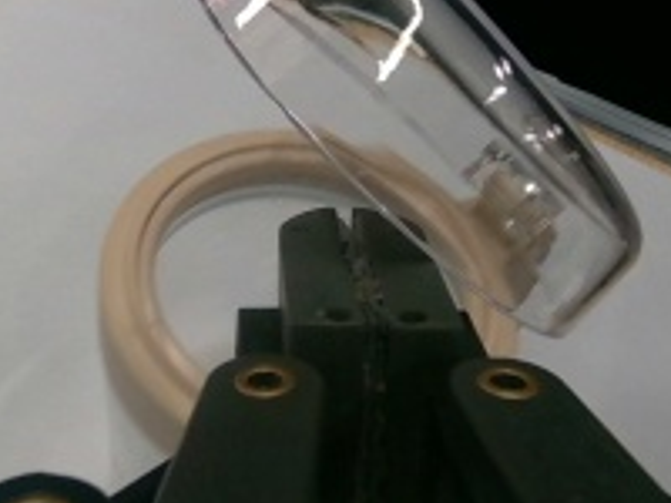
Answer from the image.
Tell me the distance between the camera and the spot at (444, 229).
Roughly 10.1 cm.

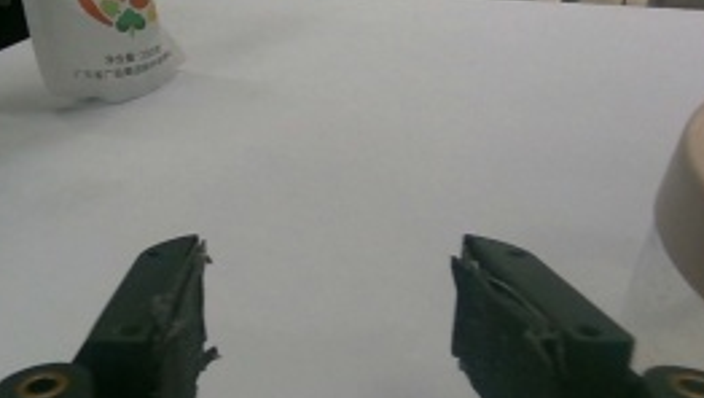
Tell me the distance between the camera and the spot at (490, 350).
Roughly 8.9 cm.

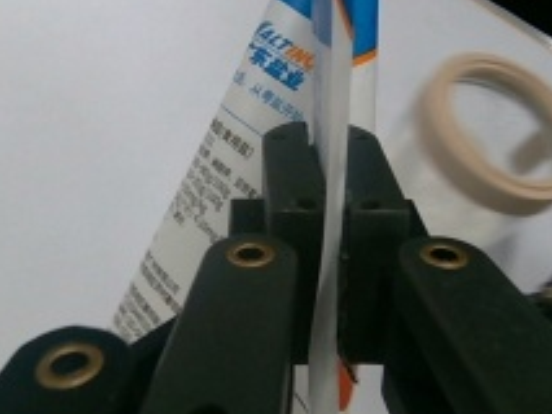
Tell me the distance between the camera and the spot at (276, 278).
Roughly 7.4 cm.

